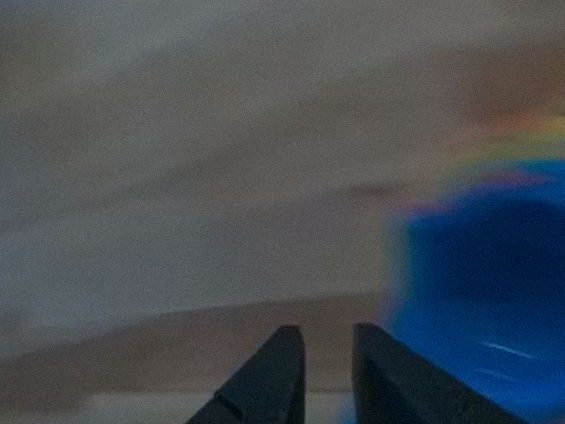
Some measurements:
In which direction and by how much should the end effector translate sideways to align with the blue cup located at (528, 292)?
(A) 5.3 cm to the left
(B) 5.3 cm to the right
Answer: B
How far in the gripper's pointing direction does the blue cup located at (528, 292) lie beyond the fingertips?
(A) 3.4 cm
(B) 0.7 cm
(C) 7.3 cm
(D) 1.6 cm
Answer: A
